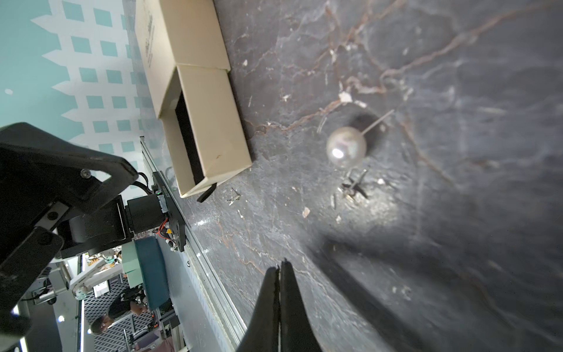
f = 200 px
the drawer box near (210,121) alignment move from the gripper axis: 4.0 cm to the left and 6.0 cm up
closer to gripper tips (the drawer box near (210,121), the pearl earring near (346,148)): pearl earring
